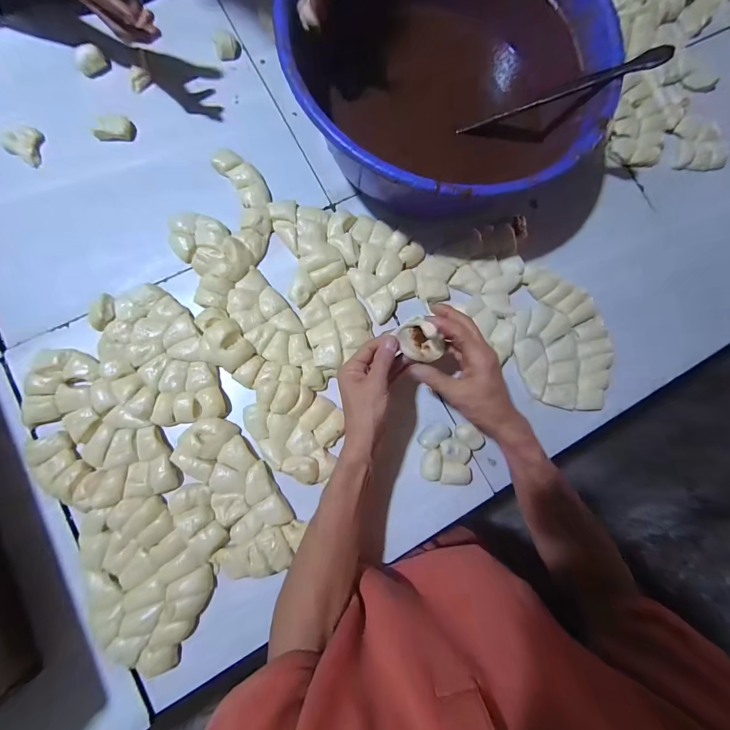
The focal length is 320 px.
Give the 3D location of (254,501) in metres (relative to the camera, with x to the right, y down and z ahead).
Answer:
(-0.143, 0.177, 0.420)

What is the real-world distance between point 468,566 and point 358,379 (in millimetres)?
271

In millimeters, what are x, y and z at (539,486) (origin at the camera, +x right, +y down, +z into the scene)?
(193, 134, 358)

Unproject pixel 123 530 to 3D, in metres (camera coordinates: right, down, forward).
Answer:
(-0.296, 0.203, 0.398)

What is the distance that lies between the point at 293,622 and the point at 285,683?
0.140ft

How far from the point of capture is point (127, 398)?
42.4 centimetres

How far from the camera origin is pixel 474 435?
456mm

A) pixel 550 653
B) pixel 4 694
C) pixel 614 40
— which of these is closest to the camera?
pixel 550 653

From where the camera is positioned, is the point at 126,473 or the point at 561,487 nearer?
the point at 561,487

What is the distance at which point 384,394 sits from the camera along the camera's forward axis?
35.5 centimetres

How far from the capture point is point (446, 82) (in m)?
0.59

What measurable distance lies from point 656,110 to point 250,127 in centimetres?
69.4

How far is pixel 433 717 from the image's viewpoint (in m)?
0.22

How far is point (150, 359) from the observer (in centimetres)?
43.6

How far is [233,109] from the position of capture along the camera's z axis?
0.52 meters

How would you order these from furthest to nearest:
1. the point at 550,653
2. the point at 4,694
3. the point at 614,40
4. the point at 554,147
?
the point at 554,147 > the point at 614,40 > the point at 4,694 > the point at 550,653

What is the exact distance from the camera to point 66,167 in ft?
1.61

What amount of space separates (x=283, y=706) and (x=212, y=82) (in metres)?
0.79

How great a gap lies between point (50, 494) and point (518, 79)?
0.91m

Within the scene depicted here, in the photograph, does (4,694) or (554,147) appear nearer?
(4,694)

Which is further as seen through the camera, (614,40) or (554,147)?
(554,147)

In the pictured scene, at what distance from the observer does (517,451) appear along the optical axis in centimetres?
35.7

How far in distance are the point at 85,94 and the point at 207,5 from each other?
248 mm
